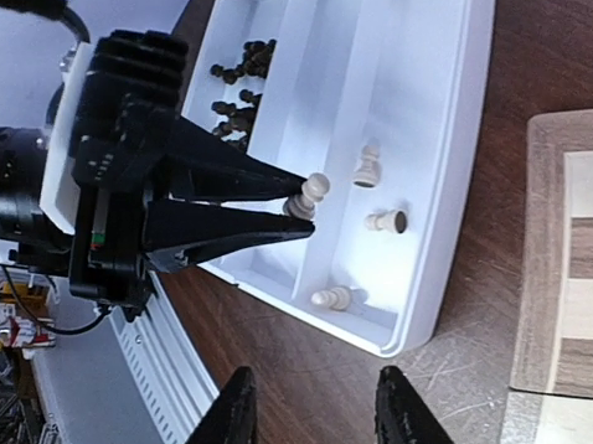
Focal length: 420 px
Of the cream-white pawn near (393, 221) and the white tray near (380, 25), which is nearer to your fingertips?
The cream-white pawn.
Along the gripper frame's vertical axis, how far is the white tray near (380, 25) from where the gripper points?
Up by 5.9 cm.
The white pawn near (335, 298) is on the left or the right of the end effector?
Right.
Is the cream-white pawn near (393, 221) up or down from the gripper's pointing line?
Down.
